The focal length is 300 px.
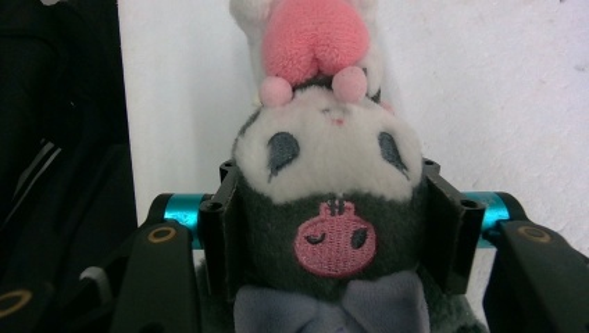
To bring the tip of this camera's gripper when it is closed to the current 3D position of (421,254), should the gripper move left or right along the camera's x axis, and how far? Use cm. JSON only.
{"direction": "right", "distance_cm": 2.3}

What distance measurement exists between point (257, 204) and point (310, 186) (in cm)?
1.3

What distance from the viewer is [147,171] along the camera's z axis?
0.438 ft

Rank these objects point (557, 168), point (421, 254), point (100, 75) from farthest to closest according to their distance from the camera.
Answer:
point (100, 75) > point (557, 168) > point (421, 254)

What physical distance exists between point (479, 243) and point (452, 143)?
5.9cm

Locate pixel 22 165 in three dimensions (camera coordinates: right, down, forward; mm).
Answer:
(-239, 0, 264)

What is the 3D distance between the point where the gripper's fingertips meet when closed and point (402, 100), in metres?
0.052

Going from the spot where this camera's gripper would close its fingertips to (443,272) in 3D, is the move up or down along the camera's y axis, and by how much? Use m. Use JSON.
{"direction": "down", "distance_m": 0.018}

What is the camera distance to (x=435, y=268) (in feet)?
0.239

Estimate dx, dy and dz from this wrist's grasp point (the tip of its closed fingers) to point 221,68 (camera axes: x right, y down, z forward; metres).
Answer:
(-0.043, -0.052, 0.028)

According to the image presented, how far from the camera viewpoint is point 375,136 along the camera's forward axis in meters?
0.064

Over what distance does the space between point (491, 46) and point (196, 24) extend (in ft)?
0.441

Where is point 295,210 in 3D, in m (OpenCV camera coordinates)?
(0.000, 0.009, 0.063)

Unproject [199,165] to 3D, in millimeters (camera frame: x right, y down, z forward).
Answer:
(-41, 0, 131)

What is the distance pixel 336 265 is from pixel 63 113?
0.339 metres

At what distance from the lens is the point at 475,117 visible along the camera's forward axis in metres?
0.121

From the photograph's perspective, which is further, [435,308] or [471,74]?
[471,74]

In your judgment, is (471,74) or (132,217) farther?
(132,217)

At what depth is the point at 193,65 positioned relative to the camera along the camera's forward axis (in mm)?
143

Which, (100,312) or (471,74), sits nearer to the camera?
(100,312)

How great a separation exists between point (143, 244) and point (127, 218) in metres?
0.259

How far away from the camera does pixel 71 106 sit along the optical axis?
1.012 feet

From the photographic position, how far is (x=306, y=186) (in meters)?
0.062

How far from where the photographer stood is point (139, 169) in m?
0.134

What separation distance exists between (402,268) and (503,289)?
0.067 feet

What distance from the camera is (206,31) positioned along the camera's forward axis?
14.6 cm

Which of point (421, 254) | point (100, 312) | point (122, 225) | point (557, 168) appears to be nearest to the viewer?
point (100, 312)
